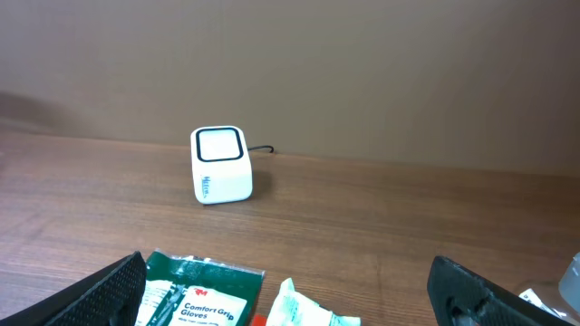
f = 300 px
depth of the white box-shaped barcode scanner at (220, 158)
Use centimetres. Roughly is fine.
~45 centimetres
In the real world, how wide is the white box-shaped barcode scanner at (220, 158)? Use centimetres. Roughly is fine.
~9 centimetres
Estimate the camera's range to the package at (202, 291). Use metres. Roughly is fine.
~0.29 metres
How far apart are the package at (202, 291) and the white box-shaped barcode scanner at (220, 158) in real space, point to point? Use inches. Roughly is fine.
~8 inches
